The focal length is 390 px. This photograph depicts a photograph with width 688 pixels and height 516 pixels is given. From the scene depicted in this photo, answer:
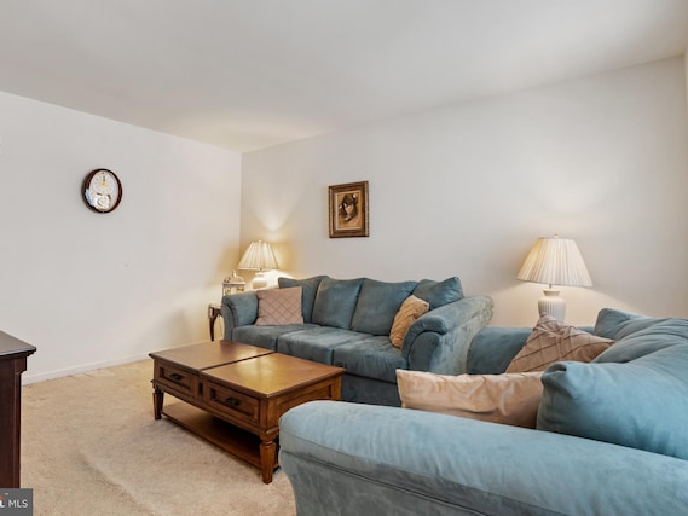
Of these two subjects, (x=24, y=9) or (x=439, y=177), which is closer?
(x=24, y=9)

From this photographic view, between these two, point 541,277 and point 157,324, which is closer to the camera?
point 541,277

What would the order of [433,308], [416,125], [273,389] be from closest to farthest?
[273,389] → [433,308] → [416,125]

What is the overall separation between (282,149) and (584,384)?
4.37 m

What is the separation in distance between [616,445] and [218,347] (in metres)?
2.60

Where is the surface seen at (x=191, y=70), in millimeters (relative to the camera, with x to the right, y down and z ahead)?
(-1089, -1337, 2743)

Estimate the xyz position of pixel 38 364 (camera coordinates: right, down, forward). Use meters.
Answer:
(-2.69, 0.93, 3.35)

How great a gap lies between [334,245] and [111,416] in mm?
2481

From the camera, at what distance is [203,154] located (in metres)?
4.66

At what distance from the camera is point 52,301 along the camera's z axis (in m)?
3.44

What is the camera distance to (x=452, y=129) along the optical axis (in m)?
3.42

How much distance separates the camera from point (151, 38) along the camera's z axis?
232 cm

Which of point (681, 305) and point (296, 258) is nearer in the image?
point (681, 305)

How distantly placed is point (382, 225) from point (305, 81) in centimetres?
151

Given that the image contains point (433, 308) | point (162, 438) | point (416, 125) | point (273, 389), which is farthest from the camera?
point (416, 125)

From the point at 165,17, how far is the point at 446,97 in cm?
217

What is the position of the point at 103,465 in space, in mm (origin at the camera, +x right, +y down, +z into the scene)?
(-1279, 1105, 2032)

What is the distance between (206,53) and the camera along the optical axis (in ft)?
8.22

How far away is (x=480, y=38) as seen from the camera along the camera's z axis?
2.34 metres

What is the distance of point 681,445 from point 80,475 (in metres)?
2.44

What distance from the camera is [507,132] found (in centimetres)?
316

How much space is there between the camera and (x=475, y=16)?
2.13 metres

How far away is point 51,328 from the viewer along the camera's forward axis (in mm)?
3437
